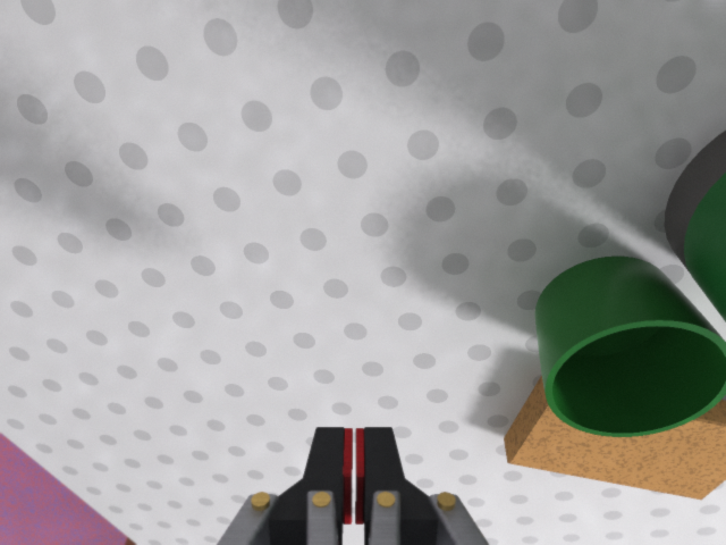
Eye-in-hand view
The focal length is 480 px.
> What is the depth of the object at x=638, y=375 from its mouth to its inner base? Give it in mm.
34
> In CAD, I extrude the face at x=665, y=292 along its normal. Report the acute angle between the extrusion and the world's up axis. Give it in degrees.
85
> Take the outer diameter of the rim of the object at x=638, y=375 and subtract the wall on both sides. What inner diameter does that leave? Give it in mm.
50
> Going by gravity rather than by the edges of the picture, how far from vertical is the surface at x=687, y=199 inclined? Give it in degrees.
0
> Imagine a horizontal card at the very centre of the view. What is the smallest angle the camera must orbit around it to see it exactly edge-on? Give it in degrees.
53
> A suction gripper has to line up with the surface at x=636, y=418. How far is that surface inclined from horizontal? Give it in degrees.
87
